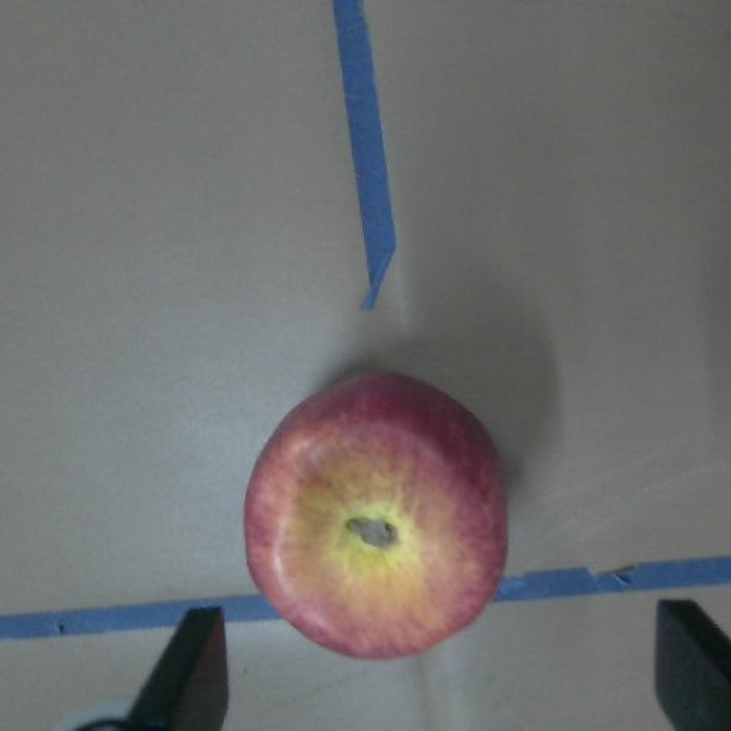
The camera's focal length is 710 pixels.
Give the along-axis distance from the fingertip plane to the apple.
1.4 cm
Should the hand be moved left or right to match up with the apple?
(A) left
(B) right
(A)
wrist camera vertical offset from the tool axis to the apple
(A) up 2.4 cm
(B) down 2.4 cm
(A)
